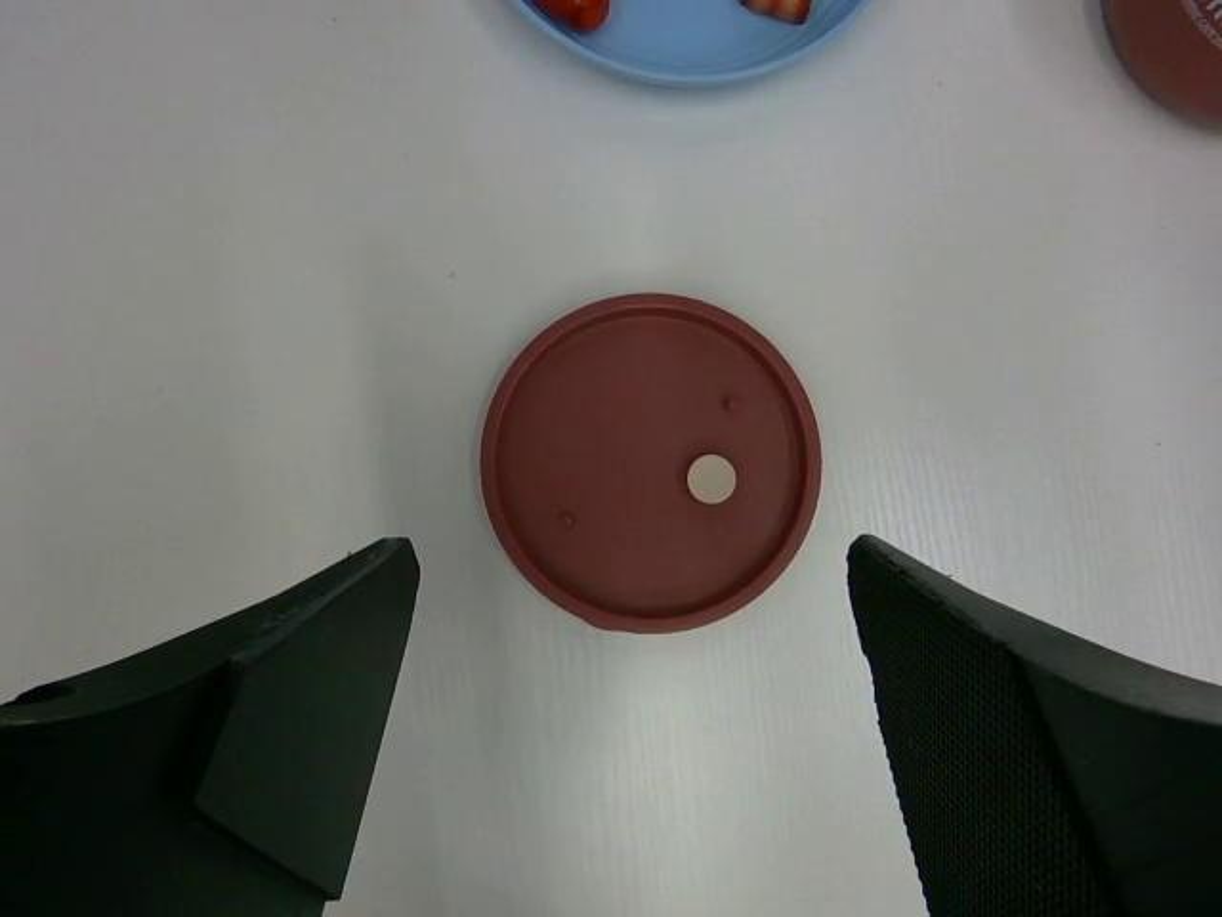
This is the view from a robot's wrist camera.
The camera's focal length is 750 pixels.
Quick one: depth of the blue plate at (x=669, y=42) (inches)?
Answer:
13.3
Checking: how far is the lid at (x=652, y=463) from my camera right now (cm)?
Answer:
32.5
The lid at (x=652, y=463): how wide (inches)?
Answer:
5.7
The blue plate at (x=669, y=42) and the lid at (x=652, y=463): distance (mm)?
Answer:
193
